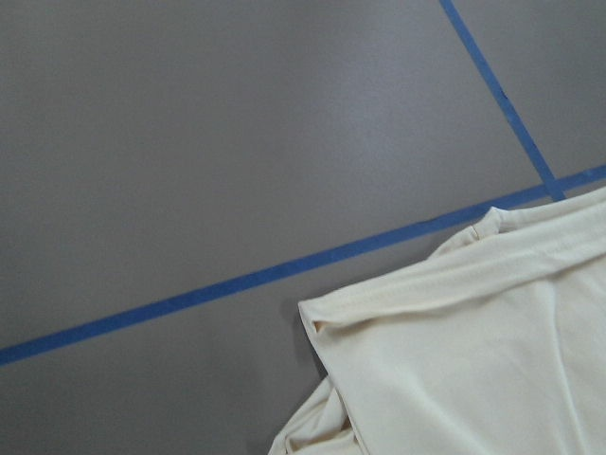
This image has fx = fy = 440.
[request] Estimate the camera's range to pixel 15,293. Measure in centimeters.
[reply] Approximately 27.9 cm.
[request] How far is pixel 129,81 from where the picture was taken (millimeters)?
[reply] Approximately 333 mm.
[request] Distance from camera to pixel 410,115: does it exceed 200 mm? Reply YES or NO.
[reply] YES.
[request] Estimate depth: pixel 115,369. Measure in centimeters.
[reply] Approximately 26.4 cm.
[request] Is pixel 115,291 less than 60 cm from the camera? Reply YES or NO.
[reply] YES.
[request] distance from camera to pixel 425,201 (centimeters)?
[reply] Approximately 30.7 cm.
